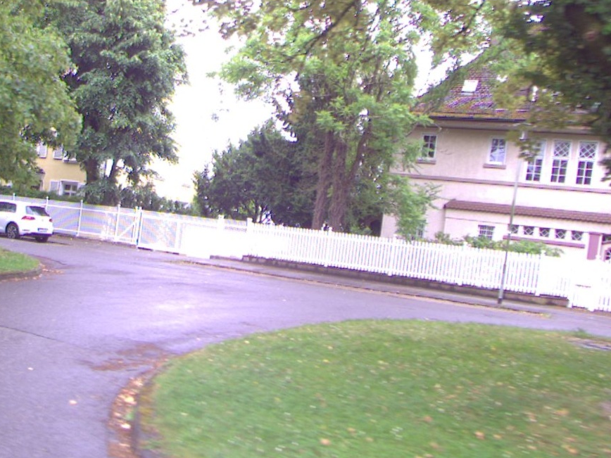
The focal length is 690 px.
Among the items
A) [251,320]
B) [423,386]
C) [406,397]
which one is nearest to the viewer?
[406,397]

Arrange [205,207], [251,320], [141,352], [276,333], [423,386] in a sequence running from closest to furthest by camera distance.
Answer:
[423,386] < [141,352] < [276,333] < [251,320] < [205,207]

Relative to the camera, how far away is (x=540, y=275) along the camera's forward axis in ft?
76.1

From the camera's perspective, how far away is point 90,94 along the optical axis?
29004 millimetres

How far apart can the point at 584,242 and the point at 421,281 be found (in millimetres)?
8866

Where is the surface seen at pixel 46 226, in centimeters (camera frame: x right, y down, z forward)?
(-1001, -10, 2590)

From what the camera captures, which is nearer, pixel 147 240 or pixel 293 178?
pixel 147 240

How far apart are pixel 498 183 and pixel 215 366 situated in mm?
25750

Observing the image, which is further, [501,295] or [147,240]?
[147,240]

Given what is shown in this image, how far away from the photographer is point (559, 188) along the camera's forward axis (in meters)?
30.1

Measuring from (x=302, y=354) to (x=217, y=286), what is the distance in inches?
294

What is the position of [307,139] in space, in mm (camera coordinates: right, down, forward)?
(10, -3962, 32592)

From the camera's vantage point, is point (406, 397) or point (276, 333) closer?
point (406, 397)

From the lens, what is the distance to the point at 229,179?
1345 inches

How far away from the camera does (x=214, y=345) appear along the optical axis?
8.90 m

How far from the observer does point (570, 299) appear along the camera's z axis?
77.5 feet

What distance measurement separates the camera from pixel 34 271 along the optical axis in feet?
46.4

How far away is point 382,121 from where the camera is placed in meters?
25.3

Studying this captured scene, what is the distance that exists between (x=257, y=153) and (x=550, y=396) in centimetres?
2646

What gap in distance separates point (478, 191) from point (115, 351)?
2551 cm

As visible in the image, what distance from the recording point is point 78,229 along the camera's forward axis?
1207 inches

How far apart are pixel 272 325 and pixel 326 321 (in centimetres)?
139

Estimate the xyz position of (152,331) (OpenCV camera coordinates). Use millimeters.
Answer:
(-2097, 1344, 9307)
